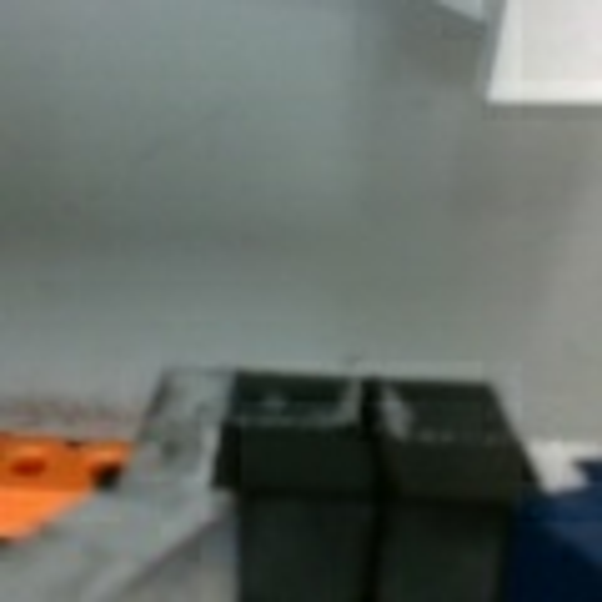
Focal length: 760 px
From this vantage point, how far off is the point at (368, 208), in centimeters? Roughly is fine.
It's roughly 14 centimeters from the lens.
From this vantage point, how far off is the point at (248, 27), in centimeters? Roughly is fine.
It's roughly 12 centimeters from the lens.
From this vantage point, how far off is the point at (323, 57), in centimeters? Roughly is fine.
It's roughly 12 centimeters from the lens.
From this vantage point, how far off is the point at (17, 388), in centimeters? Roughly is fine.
It's roughly 15 centimeters from the lens.
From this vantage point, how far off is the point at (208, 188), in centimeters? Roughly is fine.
It's roughly 13 centimeters from the lens.
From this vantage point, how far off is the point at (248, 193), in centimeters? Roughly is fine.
It's roughly 13 centimeters from the lens.
